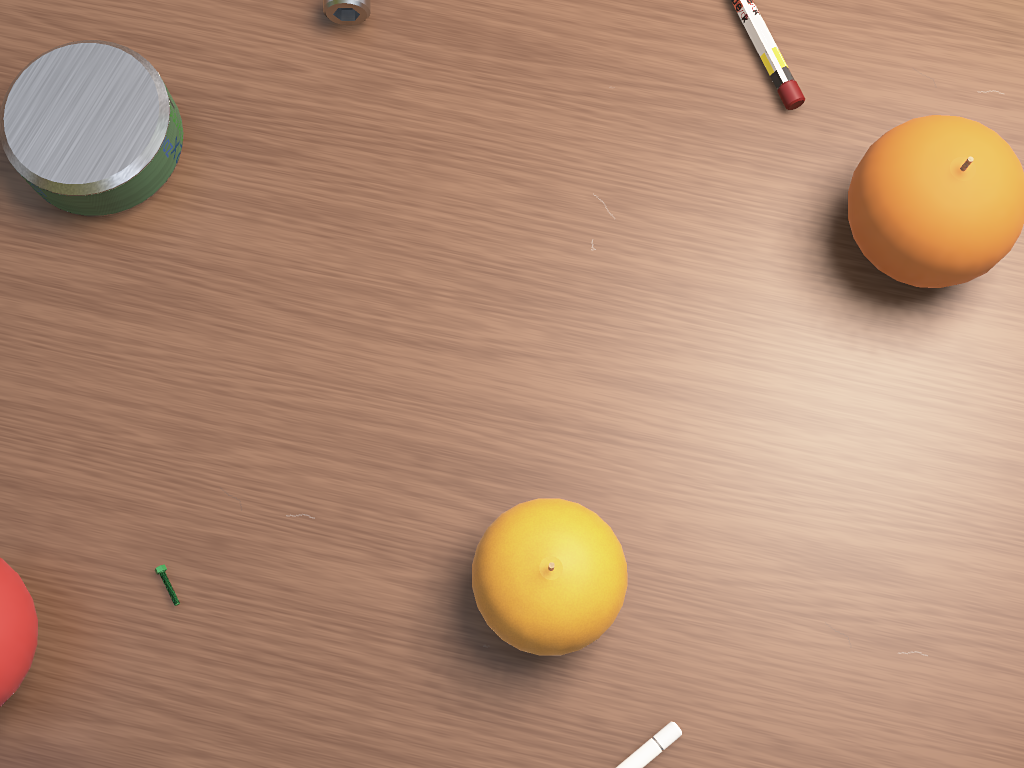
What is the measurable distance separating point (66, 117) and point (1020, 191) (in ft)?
1.50

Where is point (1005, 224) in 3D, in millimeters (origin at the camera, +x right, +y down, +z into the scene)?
(225, -73, 571)

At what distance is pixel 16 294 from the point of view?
63.3 centimetres

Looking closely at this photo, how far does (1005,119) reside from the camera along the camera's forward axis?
2.147ft

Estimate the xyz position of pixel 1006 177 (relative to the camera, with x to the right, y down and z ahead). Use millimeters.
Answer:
(225, -94, 569)

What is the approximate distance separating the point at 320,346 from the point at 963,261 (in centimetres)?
30.9

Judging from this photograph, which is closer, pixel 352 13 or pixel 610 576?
pixel 610 576

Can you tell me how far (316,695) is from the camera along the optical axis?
0.58 metres

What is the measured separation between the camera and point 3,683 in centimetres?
53.7

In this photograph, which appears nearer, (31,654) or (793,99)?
(31,654)

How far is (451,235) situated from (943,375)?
0.26m

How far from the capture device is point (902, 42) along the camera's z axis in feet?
2.19

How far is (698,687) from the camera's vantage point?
22.88 inches

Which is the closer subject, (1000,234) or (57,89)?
(1000,234)

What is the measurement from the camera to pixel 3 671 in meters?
0.53

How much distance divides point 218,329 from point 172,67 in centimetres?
15.0

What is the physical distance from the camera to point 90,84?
0.62 metres
